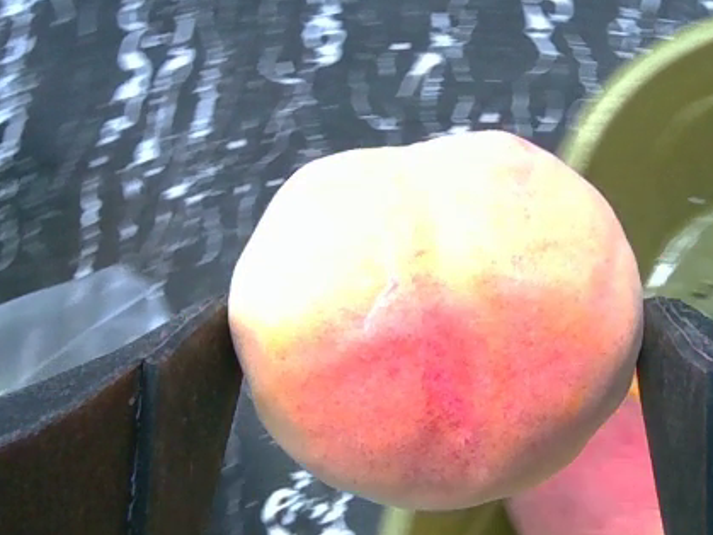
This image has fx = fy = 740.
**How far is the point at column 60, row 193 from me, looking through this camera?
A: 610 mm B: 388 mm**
A

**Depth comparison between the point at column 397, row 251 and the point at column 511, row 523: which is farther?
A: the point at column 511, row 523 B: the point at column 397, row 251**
A

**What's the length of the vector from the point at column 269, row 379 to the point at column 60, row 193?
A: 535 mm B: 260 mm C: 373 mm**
A

